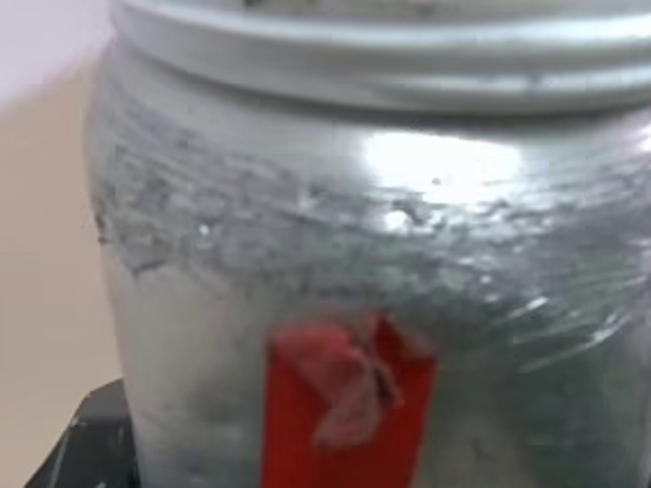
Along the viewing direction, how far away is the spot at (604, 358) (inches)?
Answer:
2.3
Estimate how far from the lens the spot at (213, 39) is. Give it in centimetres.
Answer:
5.3
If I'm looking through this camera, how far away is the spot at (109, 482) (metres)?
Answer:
0.068
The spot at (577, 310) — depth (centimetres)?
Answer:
5.6
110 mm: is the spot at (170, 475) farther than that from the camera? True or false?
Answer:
false
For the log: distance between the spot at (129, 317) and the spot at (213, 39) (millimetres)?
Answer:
20
